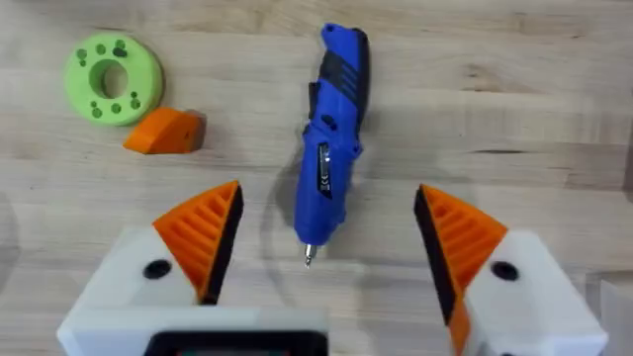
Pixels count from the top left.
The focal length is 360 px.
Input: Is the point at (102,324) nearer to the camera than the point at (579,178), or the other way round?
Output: point at (102,324)
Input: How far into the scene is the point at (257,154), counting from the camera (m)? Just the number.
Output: 0.367
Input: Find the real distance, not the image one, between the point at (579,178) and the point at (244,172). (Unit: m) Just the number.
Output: 0.334
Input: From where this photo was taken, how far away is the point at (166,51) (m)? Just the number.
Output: 0.363
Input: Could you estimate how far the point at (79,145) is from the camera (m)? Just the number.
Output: 0.371
